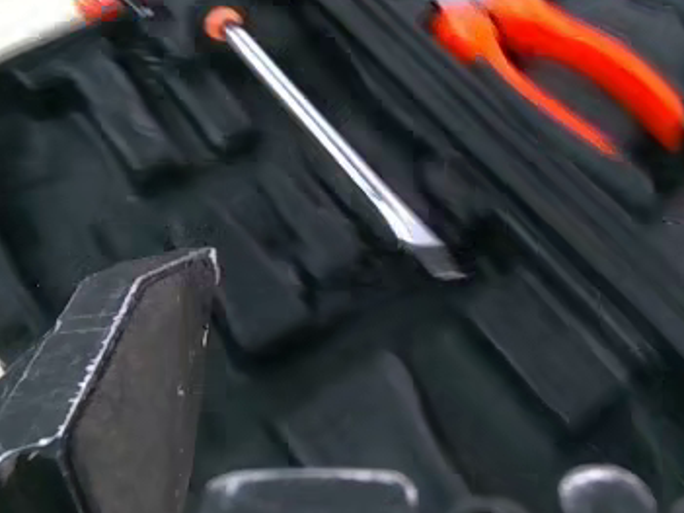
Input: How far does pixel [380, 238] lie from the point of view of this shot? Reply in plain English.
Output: The distance between the lens and pixel [380, 238] is 21.8 centimeters.
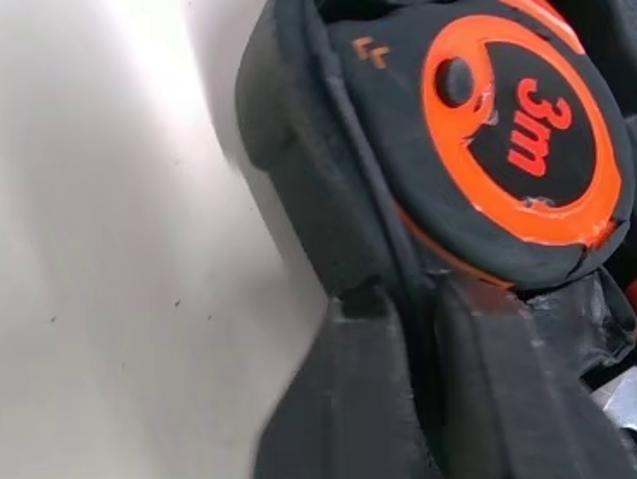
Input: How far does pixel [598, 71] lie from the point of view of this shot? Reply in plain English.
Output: The distance between the lens and pixel [598, 71] is 13.6 centimeters.
